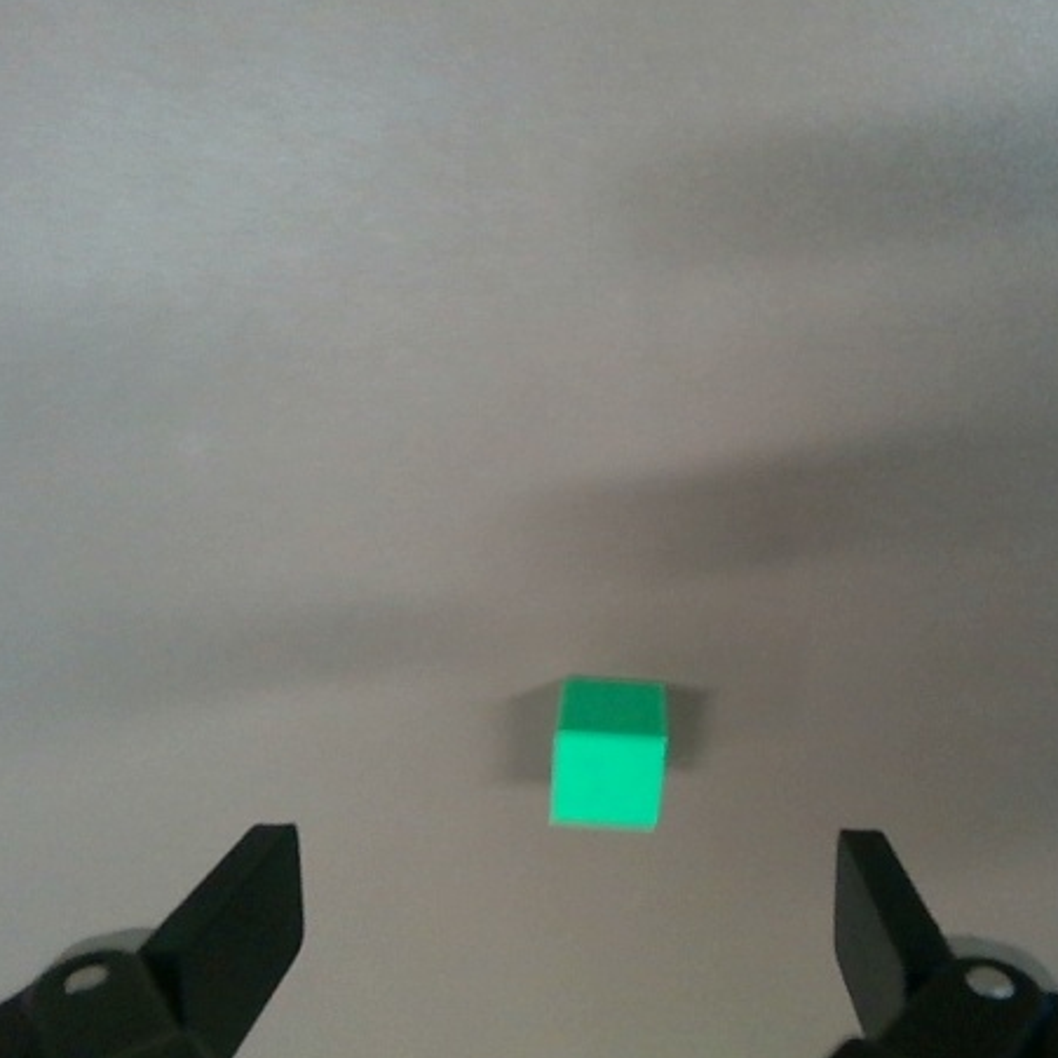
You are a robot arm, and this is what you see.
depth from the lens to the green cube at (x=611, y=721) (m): 0.277
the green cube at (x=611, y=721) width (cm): 3.3
